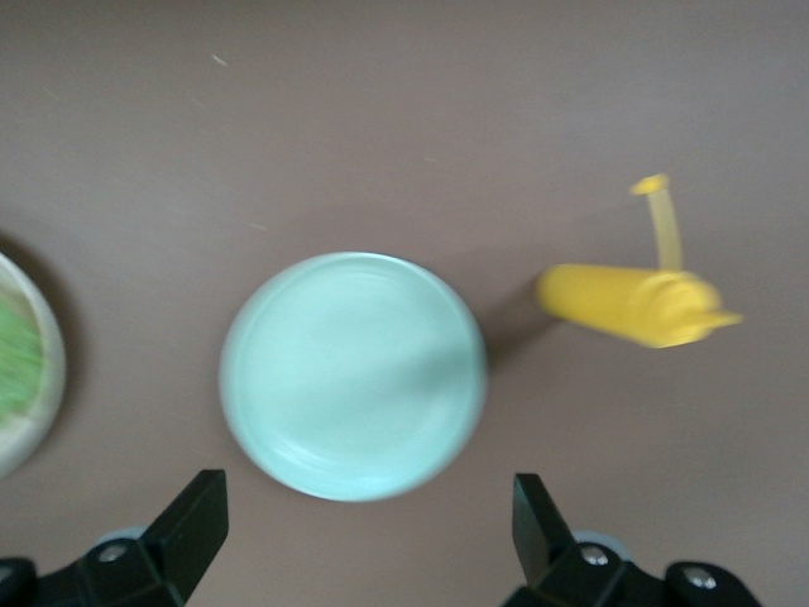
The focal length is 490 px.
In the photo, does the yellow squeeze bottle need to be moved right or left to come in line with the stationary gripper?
left
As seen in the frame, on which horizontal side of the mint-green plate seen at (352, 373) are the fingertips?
right
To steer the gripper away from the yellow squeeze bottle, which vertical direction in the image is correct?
down
